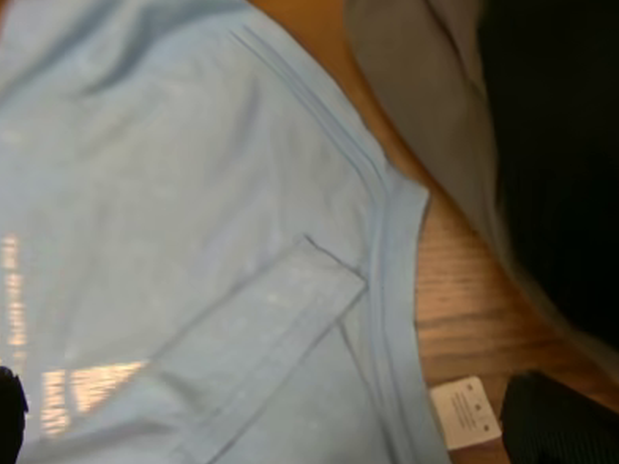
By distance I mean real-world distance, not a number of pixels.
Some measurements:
Going straight from the point at (54, 400) to the point at (468, 26) covers 0.276 m.
The point at (299, 276) is at a depth of 0.265 m.
Along the camera's viewing axis, the point at (468, 26) is 0.193 m out.
The estimated depth of the point at (54, 400) from the camera is 0.276 m.
Depth-wise, the point at (71, 160) exceeds the point at (439, 261) by 0.057 m.
The distance between the camera and the point at (202, 133) comes out to 0.297 m.
